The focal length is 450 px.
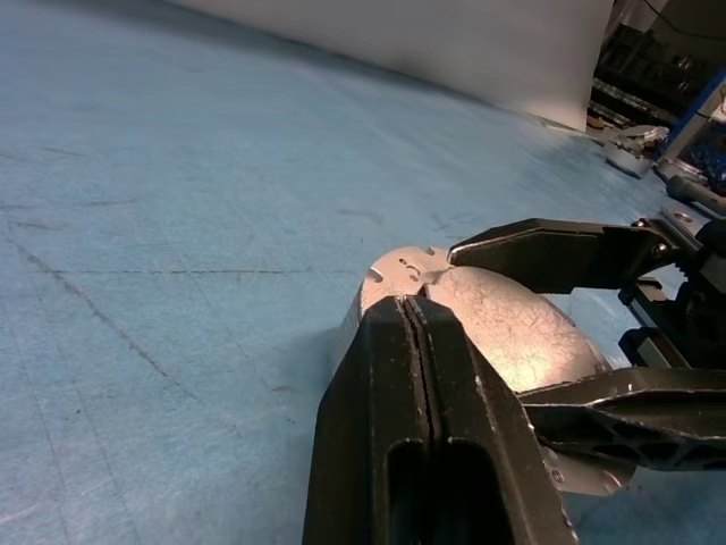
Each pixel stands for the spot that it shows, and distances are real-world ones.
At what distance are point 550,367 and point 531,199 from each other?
1.079ft

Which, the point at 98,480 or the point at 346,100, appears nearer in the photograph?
the point at 98,480

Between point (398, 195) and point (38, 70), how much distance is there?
0.219 metres

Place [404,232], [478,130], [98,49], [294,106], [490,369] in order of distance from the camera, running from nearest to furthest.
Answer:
1. [490,369]
2. [404,232]
3. [98,49]
4. [294,106]
5. [478,130]

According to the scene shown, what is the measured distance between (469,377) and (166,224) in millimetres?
150

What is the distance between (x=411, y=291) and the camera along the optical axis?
13.8 cm

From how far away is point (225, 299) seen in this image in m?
0.158

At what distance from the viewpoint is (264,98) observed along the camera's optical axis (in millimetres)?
354

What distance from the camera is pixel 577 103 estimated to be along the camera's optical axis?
3.225ft

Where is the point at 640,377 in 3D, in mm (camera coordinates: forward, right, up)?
(103, 65, -23)

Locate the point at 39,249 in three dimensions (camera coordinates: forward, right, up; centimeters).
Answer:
(14.4, -10.5, 0.9)

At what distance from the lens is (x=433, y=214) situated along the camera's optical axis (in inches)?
11.72

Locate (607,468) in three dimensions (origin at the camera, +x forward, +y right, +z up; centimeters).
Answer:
(11.1, 6.2, -4.8)

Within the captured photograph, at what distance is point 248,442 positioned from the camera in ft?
0.392

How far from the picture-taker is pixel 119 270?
0.150 metres

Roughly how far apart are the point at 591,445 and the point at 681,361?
0.069m

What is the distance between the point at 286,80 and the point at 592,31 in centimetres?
78.3

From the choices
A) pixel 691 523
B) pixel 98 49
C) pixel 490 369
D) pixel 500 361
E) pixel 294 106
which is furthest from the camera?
pixel 294 106

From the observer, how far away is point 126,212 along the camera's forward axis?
175 mm

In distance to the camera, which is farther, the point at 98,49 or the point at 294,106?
the point at 294,106

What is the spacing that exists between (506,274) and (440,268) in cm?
2.5

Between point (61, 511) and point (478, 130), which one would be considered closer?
point (61, 511)

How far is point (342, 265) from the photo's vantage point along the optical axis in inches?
8.08
